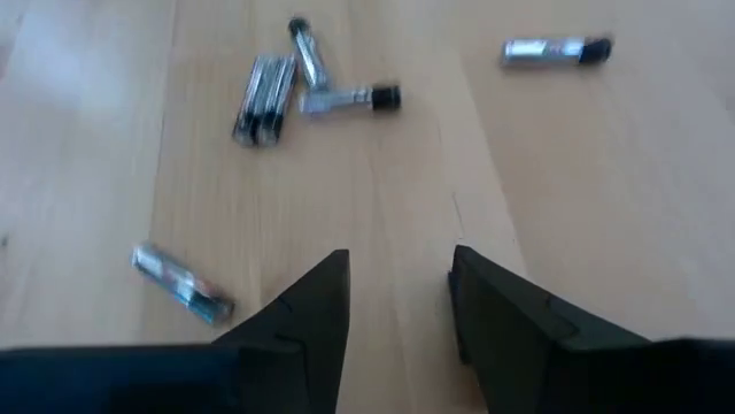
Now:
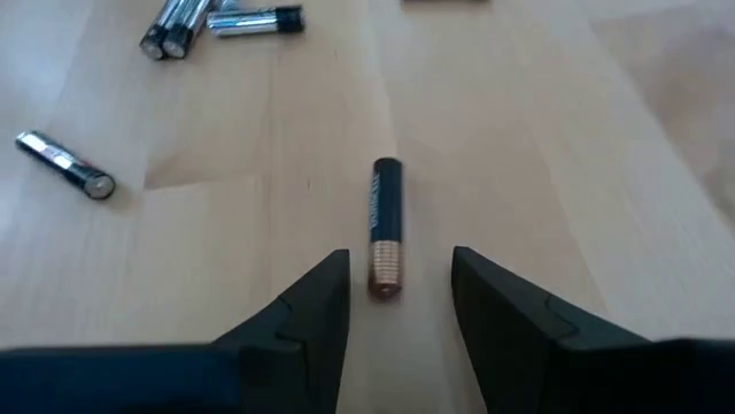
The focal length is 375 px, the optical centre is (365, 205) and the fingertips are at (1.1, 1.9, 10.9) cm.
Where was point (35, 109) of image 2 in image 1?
[133, 210]
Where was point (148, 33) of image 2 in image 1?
[239, 124]
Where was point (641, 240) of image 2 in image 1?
out of view
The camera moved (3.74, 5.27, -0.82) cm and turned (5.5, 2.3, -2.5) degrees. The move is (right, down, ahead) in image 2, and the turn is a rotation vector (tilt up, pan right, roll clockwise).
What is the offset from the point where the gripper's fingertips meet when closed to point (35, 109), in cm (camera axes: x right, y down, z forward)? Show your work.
Same point in image 1: (133, 210)
Lens distortion: small
With the camera's turn undone = (133, 210) rotated by (-5.5, -2.3, 2.5) degrees = (110, 236)
Disparity in y = 236 − 109 = 127 px
Pixels from centre = 236 − 205 = 31 px
Depth = (focal length × move down − pixels from centre × move ahead) / disparity = (375 × 5.27 − 31 × (-0.82)) / 127 = (1976.25 − (-25.42)) / 127 = 2001.67 / 127 = 15.8 cm
Right of the camera ≈ -14.1 cm
Down from the camera ≈ -4.1 cm
Offset = (right, down, depth) − fingertips = (-14.1, -4.1, 15.8) − (1.1, 1.9, 10.9) = (-15.2, -6.0, 4.9) cm
Between the fingers? no
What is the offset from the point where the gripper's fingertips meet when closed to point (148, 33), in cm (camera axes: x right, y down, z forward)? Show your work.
Same point in image 1: (239, 124)
Lens distortion: small
With the camera's turn undone = (239, 124) rotated by (-5.5, -2.3, 2.5) degrees = (227, 154)
Disparity in y = 154 − 33 = 121 px
Pixels from centre = 154 − 205 = -51 px
Depth = (focal length × move down − pixels from centre × move ahead) / disparity = (375 × 5.27 − (-51) × (-0.82)) / 121 = (1976.25 − 41.82) / 121 = 1934.43 / 121 = 16.0 cm
Right of the camera ≈ -9.4 cm
Down from the camera ≈ -7.4 cm
Offset = (right, down, depth) − fingertips = (-9.4, -7.4, 16.0) − (1.1, 1.9, 10.9) = (-10.5, -9.3, 5.1) cm
Between the fingers? no
